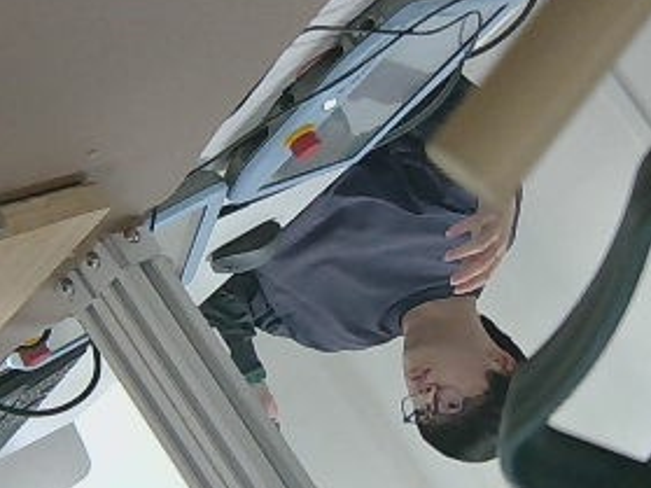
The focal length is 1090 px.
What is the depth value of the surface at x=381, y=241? 64.1 in
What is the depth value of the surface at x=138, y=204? 23.7 in
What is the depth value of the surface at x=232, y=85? 20.7 in
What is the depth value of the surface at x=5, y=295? 22.0 in
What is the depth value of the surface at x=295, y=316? 69.1 in
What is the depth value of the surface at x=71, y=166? 19.8 in
